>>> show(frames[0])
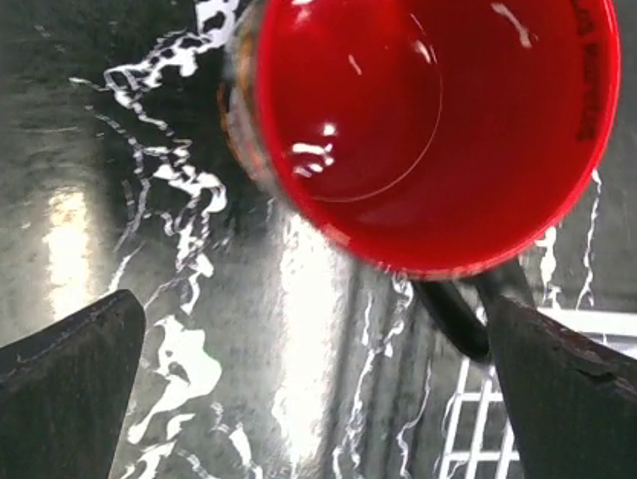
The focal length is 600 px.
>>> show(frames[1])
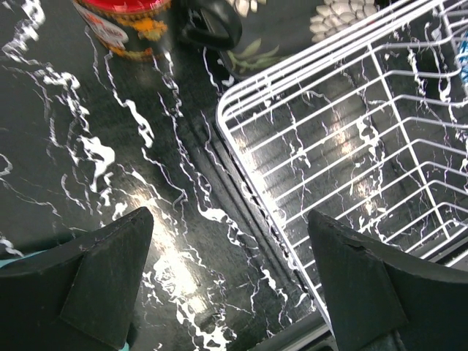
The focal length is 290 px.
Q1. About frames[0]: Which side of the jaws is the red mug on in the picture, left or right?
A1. right

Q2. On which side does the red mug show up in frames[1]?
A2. left

